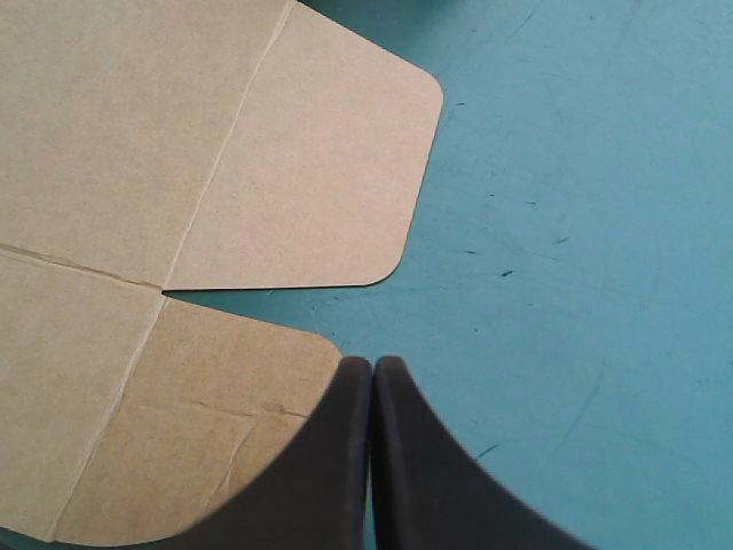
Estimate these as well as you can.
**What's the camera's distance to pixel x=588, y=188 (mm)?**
282 millimeters

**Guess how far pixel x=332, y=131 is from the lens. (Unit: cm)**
28.8 centimeters

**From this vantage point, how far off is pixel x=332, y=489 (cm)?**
7.2 centimeters

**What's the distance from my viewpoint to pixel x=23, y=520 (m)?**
0.203 meters

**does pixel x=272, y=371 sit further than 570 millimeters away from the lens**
no

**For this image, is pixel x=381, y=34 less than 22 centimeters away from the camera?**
no

